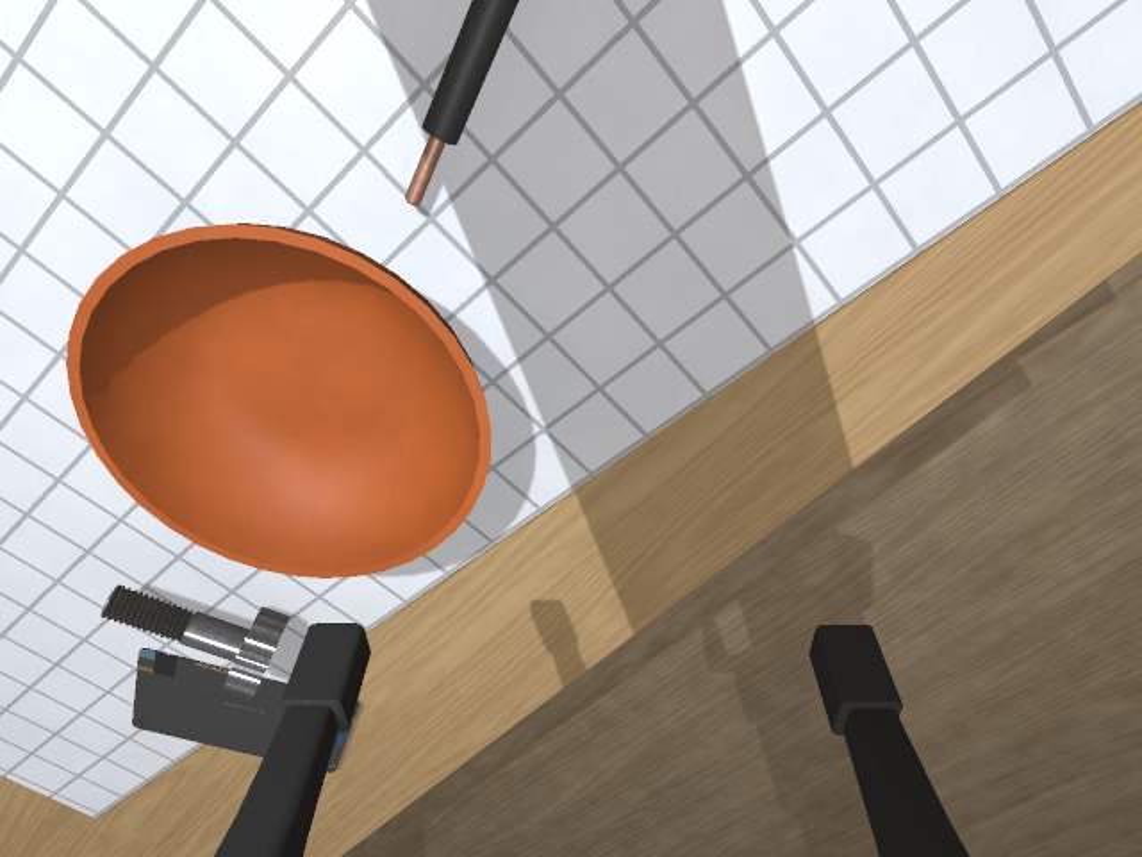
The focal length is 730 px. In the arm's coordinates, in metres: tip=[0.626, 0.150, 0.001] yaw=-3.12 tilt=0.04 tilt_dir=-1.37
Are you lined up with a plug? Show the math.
Plug: at (461, 84)
Going straight down, the gripper lands at: (589, 371)
Gap right in the picture ≈ -0.027 m
Gap up in the picture ≈ 0.077 m
Picture right, in the arm's axes = (cos(yaw), sin(yaw)) = (cos(-3.12), sin(-3.12)) = (-1.000, -0.022)
Picture up, in the arm's axes = (-sin(yaw), cos(yaw)) = (0.022, -1.000)
Move = gap right × picture right + gap up × picture up = -0.027 × (-1.000, -0.022) + 0.077 × (0.022, -1.000) = (0.029, -0.076) m
Goal = tip + move = (0.626, 0.150) + (0.029, -0.076) = (0.655, 0.074) m
Length of the move = √(0.029² + (-0.076)²) = 0.081 m
Lined up (within 0.02 m)? 0.081 ≥ 0.02, so no
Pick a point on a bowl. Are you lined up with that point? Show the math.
Bowl: at (279, 400)
Going straight down, the gripper lands at: (589, 371)
Gap right in the picture ≈ -0.090 m
Gap up in the picture ≈ -0.007 m
Picture right, in the arm's axes = (cos(yaw), sin(yaw)) = (cos(-3.12), sin(-3.12)) = (-1.000, -0.022)
Picture up, in the arm's axes = (-sin(yaw), cos(yaw)) = (0.022, -1.000)
Move = gap right × picture right + gap up × picture up = -0.090 × (-1.000, -0.022) + (-0.007) × (0.022, -1.000) = (0.090, 0.009) m
Goal = tip + move = (0.626, 0.150) + (0.090, 0.009) = (0.716, 0.159) m
Length of the move = √(0.090² + 0.009²) = 0.090 m
Lined up (within 0.02 m)? 0.090 ≥ 0.02, so no
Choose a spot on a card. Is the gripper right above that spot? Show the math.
Card: at (209, 707)
Going straight down, the gripper lands at: (589, 371)
Gap right in the picture ≈ -0.155 m
Gap up in the picture ≈ -0.155 m
Picture right, in the arm's axes = (cos(yaw), sin(yaw)) = (cos(-3.12), sin(-3.12)) = (-1.000, -0.022)
Picture up, in the arm's axes = (-sin(yaw), cos(yaw)) = (0.022, -1.000)
Move = gap right × picture right + gap up × picture up = -0.155 × (-1.000, -0.022) + (-0.155) × (0.022, -1.000) = (0.152, 0.158) m
Goal = tip + move = (0.626, 0.150) + (0.152, 0.158) = (0.778, 0.308) m
Length of the move = √(0.152² + 0.158²) = 0.219 m
Lined up (within 0.02 m)? 0.219 ≥ 0.02, so no
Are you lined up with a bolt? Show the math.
Bolt: at (204, 632)
Going straight down, the gripper lands at: (589, 371)
Gap right in the picture ≈ -0.131 m
Gap up in the picture ≈ -0.090 m
Picture right, in the arm's axes = (cos(yaw), sin(yaw)) = (cos(-3.12), sin(-3.12)) = (-1.000, -0.022)
Picture up, in the arm's axes = (-sin(yaw), cos(yaw)) = (0.022, -1.000)
Move = gap right × picture right + gap up × picture up = -0.131 × (-1.000, -0.022) + (-0.090) × (0.022, -1.000) = (0.129, 0.093) m
Goal = tip + move = (0.626, 0.150) + (0.129, 0.093) = (0.755, 0.243) m
Length of the move = √(0.129² + 0.093²) = 0.159 m
Lined up (within 0.02 m)? 0.159 ≥ 0.02, so no
